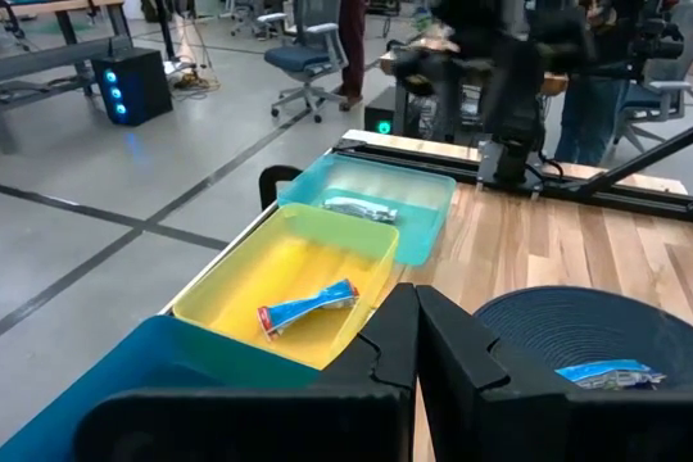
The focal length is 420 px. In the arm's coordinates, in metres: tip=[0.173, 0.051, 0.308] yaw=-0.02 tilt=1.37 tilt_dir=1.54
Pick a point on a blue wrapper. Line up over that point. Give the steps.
Blue wrapper: at (338, 295)
Going straight down, the gripper lands: below the image
Gap right in the image ≈ -0.061 m
Gap up in the image ≈ 0.335 m
Image right, in the arm's axes = (cos(yaw), sin(yaw)) = (cos(-0.02), sin(-0.02)) = (1.000, -0.020)
Image up, in the arm's axes = (-sin(yaw), cos(yaw)) = (0.020, 1.000)
Move = gap right · image right + gap up · image up = -0.061 · (1.000, -0.020) + 0.335 · (0.020, 1.000) = (-0.054, 0.336) m
Goal = tip + move = (0.173, 0.051) + (-0.054, 0.336) = (0.119, 0.387) m
Length of the move = √((-0.054)² + 0.336²) = 0.340 m
Lined up before the move (within 0.02 m)? 0.340 ≥ 0.02, so no
